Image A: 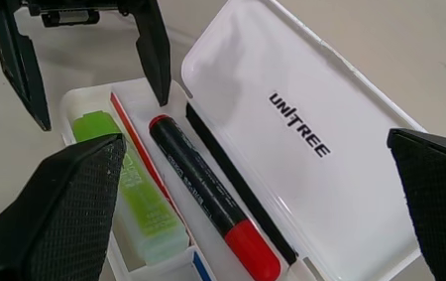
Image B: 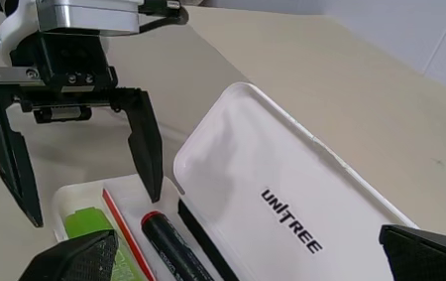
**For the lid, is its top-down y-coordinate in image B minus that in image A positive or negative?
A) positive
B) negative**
A

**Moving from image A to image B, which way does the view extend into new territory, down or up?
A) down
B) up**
B

